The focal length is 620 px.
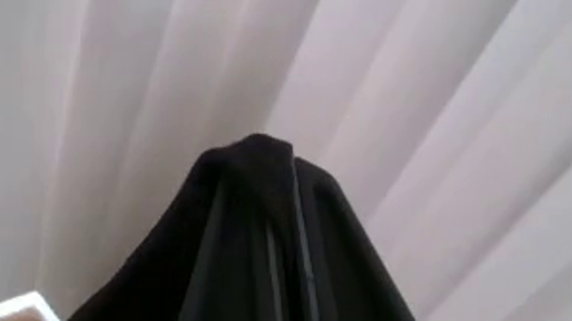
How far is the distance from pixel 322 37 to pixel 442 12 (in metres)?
0.132

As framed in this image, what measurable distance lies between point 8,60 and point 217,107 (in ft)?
0.933

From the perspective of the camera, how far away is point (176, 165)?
35.36 inches

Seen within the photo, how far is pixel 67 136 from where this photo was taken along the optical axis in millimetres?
944

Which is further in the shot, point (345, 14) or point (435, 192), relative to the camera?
point (435, 192)

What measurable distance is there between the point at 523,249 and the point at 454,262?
97 mm

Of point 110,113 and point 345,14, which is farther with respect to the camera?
point 110,113

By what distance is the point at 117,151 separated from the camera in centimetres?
86.7

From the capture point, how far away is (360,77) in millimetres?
760

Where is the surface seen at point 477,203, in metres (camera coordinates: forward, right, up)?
(0.866, 0.259, -0.061)

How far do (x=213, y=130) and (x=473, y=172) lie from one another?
346 millimetres

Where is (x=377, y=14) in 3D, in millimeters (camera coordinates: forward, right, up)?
(707, 100, 159)

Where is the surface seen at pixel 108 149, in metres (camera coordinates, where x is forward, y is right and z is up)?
(0.881, -0.256, 0.014)

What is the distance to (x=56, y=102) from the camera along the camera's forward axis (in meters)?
0.898

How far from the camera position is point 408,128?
31.48 inches

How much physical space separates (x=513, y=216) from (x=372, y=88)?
0.933 ft

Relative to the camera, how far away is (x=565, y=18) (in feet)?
2.255

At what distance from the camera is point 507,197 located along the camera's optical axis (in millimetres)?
852

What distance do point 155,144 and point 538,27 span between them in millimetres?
492

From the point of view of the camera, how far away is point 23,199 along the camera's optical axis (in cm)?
100.6
